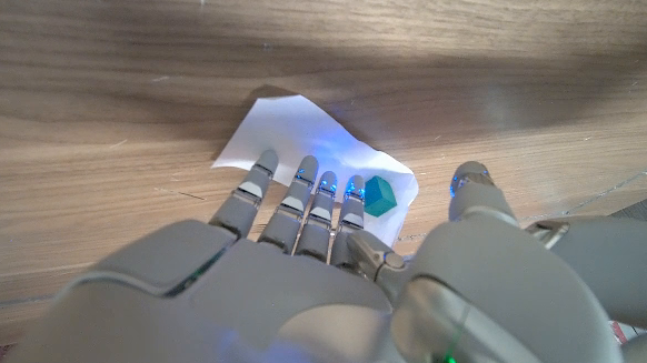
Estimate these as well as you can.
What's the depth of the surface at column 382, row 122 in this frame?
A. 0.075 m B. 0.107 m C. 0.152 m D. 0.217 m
C. 0.152 m
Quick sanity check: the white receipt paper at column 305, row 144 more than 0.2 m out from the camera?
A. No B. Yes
A. No
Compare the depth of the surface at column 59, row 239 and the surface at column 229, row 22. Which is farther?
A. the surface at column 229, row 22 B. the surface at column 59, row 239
B. the surface at column 59, row 239
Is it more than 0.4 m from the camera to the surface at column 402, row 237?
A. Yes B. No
B. No
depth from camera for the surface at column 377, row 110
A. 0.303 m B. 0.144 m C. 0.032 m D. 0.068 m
B. 0.144 m
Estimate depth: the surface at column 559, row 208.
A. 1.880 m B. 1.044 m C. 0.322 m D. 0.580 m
C. 0.322 m
